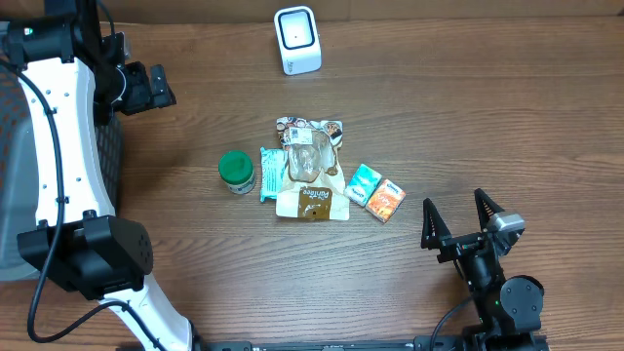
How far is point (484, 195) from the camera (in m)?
0.735
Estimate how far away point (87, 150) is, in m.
0.472
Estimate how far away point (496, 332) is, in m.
0.623
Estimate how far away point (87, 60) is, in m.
0.509
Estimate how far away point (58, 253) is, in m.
0.482
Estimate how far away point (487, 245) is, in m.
0.678
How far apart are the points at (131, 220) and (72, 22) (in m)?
0.228
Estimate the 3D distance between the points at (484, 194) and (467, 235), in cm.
9.7
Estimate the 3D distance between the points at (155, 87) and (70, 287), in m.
0.318
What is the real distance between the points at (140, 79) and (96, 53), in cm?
13.3
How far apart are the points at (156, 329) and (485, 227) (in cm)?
53.8
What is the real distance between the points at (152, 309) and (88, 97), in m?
0.275
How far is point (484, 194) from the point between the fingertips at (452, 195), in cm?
5.1
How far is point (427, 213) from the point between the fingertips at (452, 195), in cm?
5.6
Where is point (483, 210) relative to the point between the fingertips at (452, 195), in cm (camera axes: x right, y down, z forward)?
5.4, 2.5, 1.1
